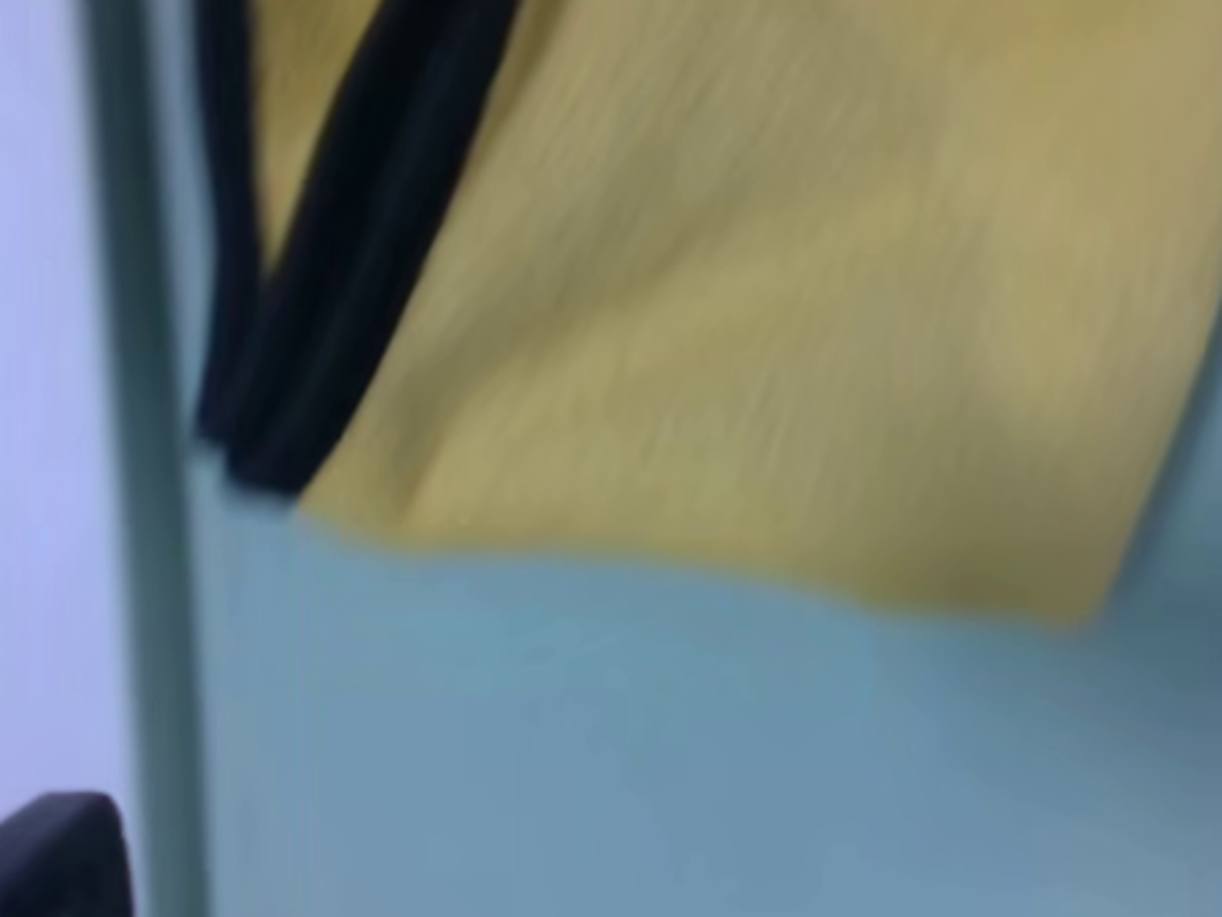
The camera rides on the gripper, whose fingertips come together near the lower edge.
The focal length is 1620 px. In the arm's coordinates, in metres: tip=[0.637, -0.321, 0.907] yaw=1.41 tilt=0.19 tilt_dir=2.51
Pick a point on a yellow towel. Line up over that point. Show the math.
Yellow towel: pixel (823, 285)
Where the gripper would land: (630, 485)
Error right in the picture ≈ 0.032 m
Error up in the picture ≈ 0.030 m
Picture right, in the arm's axes = (cos(yaw), sin(yaw)) = (cos(1.41), sin(1.41)) = (0.160, 0.987)
Picture up, in the arm's axes = (-sin(yaw), cos(yaw)) = (-0.987, 0.160)
Move = error right × picture right + error up × picture up = 0.032 × (0.160, 0.987) + 0.030 × (-0.987, 0.160) = (-0.024, 0.036) m
New position = tip + move = (0.637, -0.321) + (-0.024, 0.036) = (0.613, -0.285) m
Length of the move = √((-0.024)² + 0.036²) = 0.043 m
Already lined up (within 0.02 m)? 0.043 ≥ 0.02, so no
